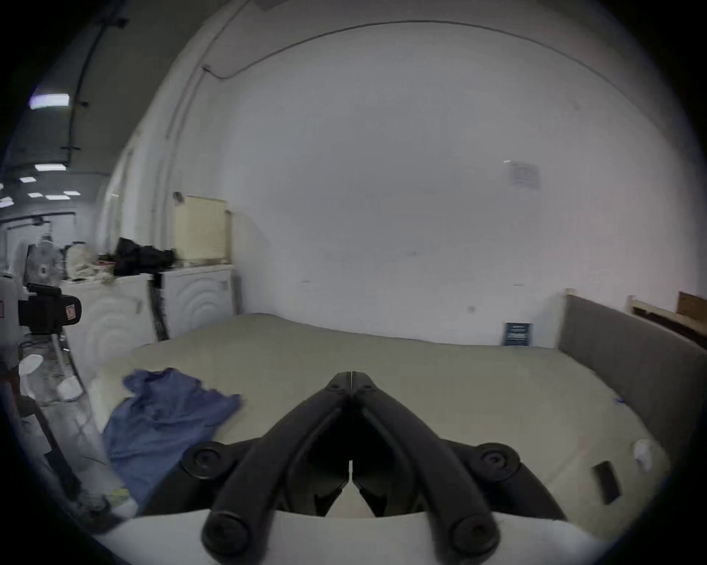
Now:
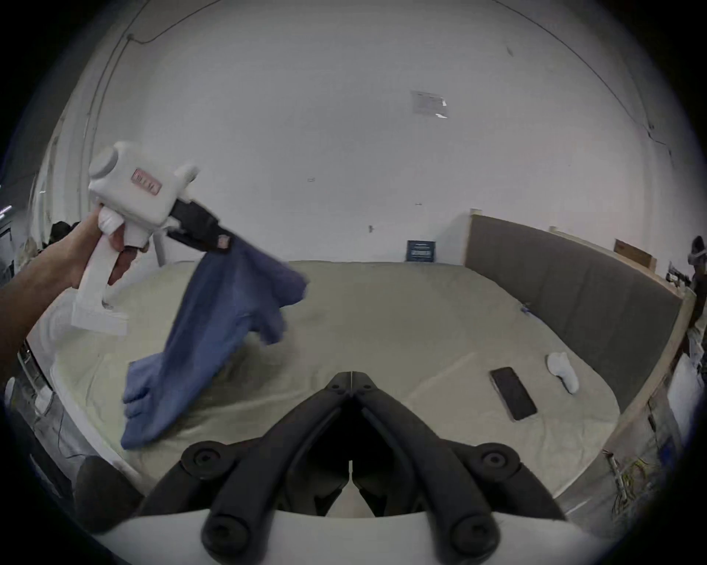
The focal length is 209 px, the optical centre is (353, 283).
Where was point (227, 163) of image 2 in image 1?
[321, 222]
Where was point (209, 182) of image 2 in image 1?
[295, 237]
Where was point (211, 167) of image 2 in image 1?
[303, 223]
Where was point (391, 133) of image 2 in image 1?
[493, 207]
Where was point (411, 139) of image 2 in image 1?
[512, 215]
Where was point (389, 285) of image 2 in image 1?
[497, 377]
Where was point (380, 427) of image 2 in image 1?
on the gripper
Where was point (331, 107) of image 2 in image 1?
[434, 175]
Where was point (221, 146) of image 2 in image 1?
[315, 202]
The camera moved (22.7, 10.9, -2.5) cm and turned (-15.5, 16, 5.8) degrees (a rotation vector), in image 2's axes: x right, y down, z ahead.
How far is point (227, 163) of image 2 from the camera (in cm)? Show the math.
Match in image 1: (321, 222)
Lens distortion: too large to triangulate
Depth ≈ 100.4 cm
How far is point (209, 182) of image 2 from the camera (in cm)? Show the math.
Match in image 1: (295, 237)
Lens distortion: too large to triangulate
Depth ≈ 104.1 cm
